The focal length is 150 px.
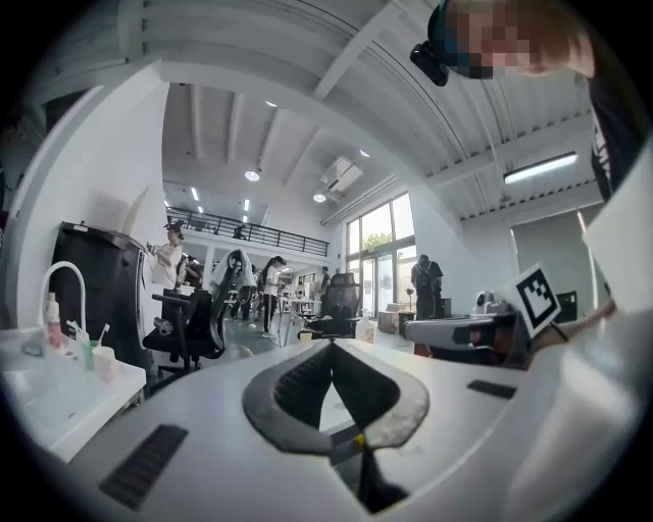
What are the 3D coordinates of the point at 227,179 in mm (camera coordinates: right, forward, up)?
(-4171, 5243, 3394)

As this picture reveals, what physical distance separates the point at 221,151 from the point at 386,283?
798.4 centimetres

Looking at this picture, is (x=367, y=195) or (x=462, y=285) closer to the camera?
(x=462, y=285)

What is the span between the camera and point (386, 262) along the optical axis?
16.734 ft

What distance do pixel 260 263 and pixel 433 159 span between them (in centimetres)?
618.4

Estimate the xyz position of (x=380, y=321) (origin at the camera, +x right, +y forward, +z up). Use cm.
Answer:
(147.5, 407.8, -170.4)

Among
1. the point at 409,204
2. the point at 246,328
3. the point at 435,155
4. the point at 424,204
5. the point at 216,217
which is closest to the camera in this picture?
the point at 435,155

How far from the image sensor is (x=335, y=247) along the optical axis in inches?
267.71

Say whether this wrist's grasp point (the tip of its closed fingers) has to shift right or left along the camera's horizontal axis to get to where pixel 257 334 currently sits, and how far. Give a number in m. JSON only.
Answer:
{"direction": "left", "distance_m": 1.350}

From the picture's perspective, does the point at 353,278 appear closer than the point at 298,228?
Yes

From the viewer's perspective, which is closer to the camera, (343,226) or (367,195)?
(367,195)

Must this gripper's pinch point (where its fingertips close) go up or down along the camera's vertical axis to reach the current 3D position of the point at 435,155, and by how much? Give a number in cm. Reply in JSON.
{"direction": "up", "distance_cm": 144.7}

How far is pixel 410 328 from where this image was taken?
160 millimetres

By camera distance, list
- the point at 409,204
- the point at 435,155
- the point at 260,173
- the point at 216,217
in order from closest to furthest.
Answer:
the point at 435,155 → the point at 409,204 → the point at 216,217 → the point at 260,173

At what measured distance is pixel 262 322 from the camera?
361.3 centimetres

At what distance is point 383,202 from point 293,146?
12.726 ft

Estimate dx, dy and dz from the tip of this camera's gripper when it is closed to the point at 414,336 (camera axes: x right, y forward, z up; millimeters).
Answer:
(93, 45, -34)

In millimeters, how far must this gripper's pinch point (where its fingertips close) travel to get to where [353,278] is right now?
1786

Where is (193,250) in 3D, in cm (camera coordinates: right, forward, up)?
(-507.1, 469.9, 43.6)

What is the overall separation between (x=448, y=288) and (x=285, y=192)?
6977 millimetres

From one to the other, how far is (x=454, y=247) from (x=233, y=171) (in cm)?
807.2

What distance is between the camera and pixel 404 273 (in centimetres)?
442.1

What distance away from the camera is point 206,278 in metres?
4.61

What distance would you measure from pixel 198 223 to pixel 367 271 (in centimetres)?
677.7

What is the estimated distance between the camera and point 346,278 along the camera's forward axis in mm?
1906

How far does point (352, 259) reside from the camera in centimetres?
622.6

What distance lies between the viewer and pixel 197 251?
188.28 inches
